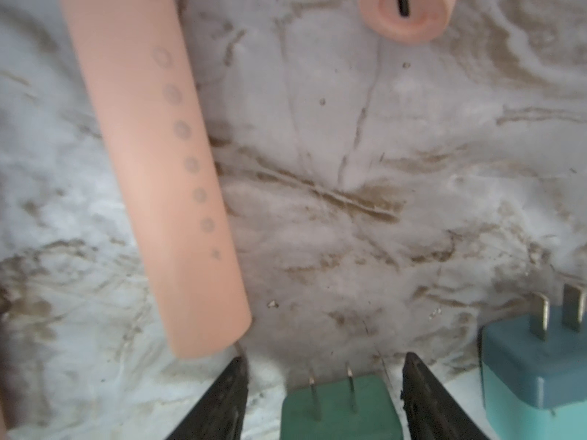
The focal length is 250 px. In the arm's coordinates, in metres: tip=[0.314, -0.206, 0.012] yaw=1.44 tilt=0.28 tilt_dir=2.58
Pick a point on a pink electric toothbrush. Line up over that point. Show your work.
Pink electric toothbrush: pixel (164, 171)
Spot straight below the gripper: (321, 365)
Gap right in the image ≈ -0.040 m
Gap up in the image ≈ 0.069 m
Image right, in the arm's axes = (cos(yaw), sin(yaw)) = (cos(1.44), sin(1.44)) = (0.130, 0.991)
Image up, in the arm's axes = (-sin(yaw), cos(yaw)) = (-0.991, 0.130)
Move = gap right × image right + gap up × image up = -0.040 × (0.130, 0.991) + 0.069 × (-0.991, 0.130) = (-0.074, -0.031) m
New position = tip + move = (0.314, -0.206) + (-0.074, -0.031) = (0.240, -0.237) m
Distance to move = √((-0.074)² + (-0.031)²) = 0.080 m
Lined up before moving (within 0.02 m)? 0.080 ≥ 0.02, so no
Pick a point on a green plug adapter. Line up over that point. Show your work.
Green plug adapter: pixel (339, 411)
Spot straight below the gripper: (321, 365)
Gap right in the image ≈ 0.005 m
Gap up in the image ≈ -0.007 m
Image right, in the arm's axes = (cos(yaw), sin(yaw)) = (cos(1.44), sin(1.44)) = (0.130, 0.991)
Image up, in the arm's axes = (-sin(yaw), cos(yaw)) = (-0.991, 0.130)
Move = gap right × image right + gap up × image up = 0.005 × (0.130, 0.991) + (-0.007) × (-0.991, 0.130) = (0.008, 0.004) m
New position = tip + move = (0.314, -0.206) + (0.008, 0.004) = (0.322, -0.202) m
Distance to move = √(0.008² + 0.004²) = 0.009 m
Lined up before moving (within 0.02 m)? 0.009 < 0.02, so yes
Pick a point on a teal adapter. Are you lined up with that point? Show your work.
Teal adapter: pixel (561, 366)
Spot straight below the gripper: (321, 365)
Gap right in the image ≈ 0.074 m
Gap up in the image ≈ 0.013 m
Image right, in the arm's axes = (cos(yaw), sin(yaw)) = (cos(1.44), sin(1.44)) = (0.130, 0.991)
Image up, in the arm's axes = (-sin(yaw), cos(yaw)) = (-0.991, 0.130)
Move = gap right × image right + gap up × image up = 0.074 × (0.130, 0.991) + 0.013 × (-0.991, 0.130) = (-0.003, 0.075) m
New position = tip + move = (0.314, -0.206) + (-0.003, 0.075) = (0.311, -0.131) m
Distance to move = √((-0.003)² + 0.075²) = 0.075 m
Lined up (within 0.02 m)? 0.075 ≥ 0.02, so no
